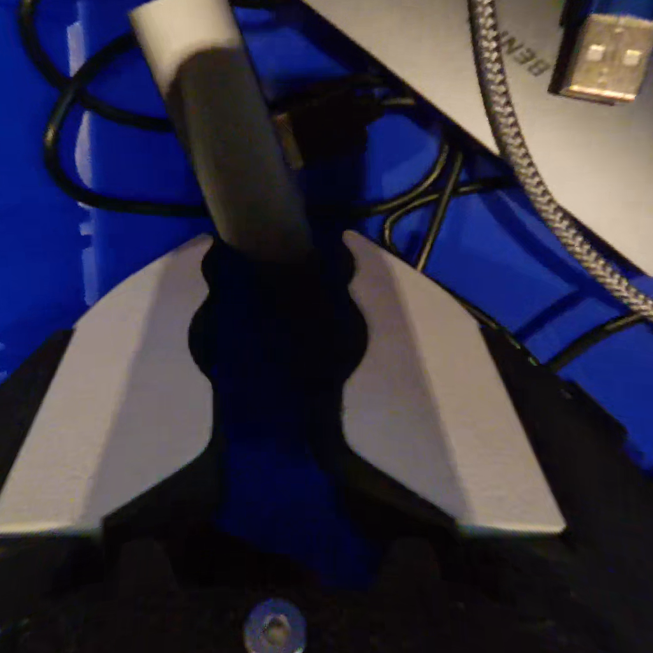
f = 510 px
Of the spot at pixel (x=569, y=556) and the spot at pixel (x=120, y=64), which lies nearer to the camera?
I'd say the spot at pixel (x=569, y=556).
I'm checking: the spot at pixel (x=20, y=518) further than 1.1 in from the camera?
Yes.
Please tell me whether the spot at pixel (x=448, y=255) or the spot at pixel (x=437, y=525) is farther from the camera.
The spot at pixel (x=448, y=255) is the farther one.
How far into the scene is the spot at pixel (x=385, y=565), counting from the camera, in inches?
Looks like 2.6 in.
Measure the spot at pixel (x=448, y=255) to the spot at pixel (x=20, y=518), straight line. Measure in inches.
~4.4 in
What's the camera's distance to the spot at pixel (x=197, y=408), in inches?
About 3.1 in from the camera.
